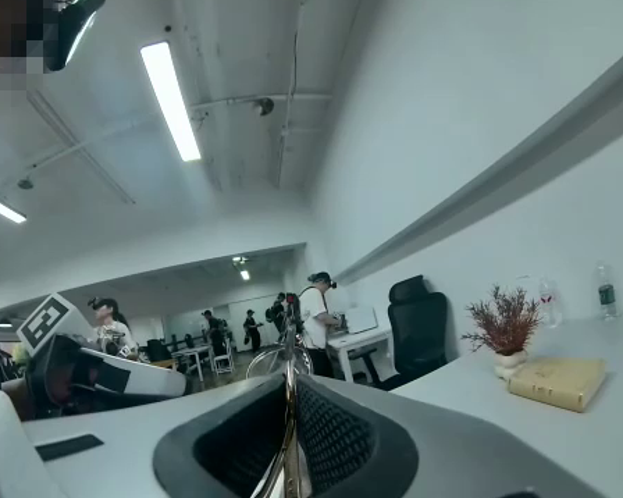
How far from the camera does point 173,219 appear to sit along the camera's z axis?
2.84 m

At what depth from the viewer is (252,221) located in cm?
310.0

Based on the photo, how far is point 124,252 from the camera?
8.237ft

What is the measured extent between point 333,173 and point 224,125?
1347 mm

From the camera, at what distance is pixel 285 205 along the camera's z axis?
331.4 cm

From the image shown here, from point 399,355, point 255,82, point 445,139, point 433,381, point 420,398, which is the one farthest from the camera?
point 255,82

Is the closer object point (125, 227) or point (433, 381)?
point (433, 381)

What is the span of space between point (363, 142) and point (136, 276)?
11.123 ft

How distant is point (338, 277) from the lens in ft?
9.10

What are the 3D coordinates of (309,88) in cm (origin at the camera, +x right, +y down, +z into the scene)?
(0.6, -157.6, 184.7)

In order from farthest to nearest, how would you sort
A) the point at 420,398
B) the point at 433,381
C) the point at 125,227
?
1. the point at 125,227
2. the point at 433,381
3. the point at 420,398

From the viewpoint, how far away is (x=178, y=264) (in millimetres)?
2671

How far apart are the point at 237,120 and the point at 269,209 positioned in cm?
138.7

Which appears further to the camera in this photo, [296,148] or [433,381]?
[296,148]

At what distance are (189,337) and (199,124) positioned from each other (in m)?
4.29

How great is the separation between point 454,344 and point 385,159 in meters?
1.35

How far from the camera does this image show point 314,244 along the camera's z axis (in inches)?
125.69

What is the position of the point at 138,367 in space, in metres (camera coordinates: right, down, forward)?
(-0.144, 0.096, 0.125)

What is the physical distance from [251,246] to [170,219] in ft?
4.45

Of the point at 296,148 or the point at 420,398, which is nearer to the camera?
the point at 420,398

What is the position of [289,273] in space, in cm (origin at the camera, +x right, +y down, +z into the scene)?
(-52.2, 58.8, 505.7)

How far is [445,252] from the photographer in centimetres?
123.9

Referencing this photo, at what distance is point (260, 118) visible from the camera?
7.329 feet
